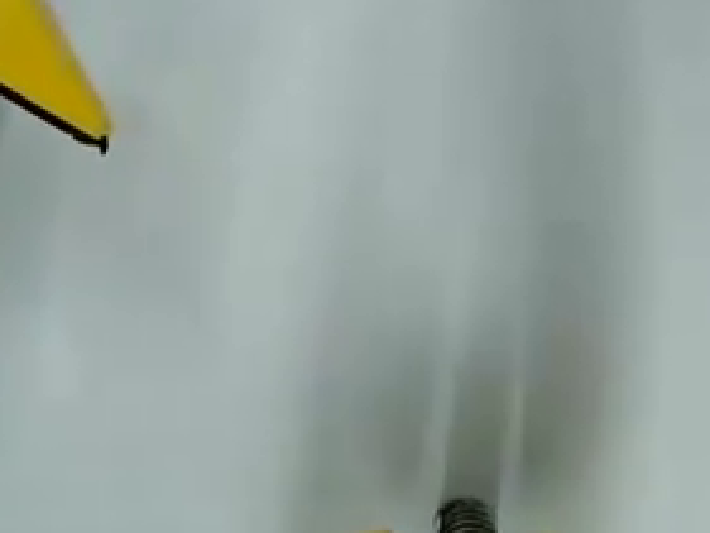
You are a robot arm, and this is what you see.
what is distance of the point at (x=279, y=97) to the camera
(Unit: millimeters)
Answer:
Close to 165 millimeters.
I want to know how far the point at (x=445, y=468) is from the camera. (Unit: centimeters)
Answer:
Around 13.6 centimeters.
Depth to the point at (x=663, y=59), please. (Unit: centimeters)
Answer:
It's about 14.6 centimeters away.
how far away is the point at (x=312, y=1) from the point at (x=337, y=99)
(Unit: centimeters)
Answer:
Around 4.3 centimeters, point to point.
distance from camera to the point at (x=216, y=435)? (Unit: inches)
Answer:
Roughly 5.8 inches from the viewpoint.
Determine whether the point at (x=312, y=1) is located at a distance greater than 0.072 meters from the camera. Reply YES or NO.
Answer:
YES
